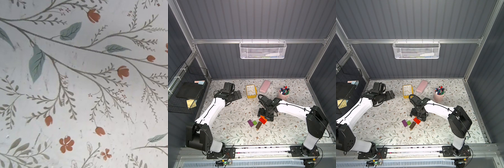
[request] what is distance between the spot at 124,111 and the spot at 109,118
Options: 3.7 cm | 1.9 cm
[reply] 1.9 cm
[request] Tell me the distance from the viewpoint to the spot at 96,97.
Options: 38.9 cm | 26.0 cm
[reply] 26.0 cm
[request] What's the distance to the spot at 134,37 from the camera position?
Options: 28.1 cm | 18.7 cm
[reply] 28.1 cm
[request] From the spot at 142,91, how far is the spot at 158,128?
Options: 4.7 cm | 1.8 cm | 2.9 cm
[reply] 4.7 cm
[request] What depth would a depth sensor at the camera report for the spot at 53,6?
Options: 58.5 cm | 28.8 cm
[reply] 28.8 cm
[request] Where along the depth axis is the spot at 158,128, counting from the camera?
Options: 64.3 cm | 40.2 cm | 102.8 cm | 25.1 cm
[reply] 25.1 cm
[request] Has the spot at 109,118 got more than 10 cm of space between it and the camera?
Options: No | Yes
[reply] Yes
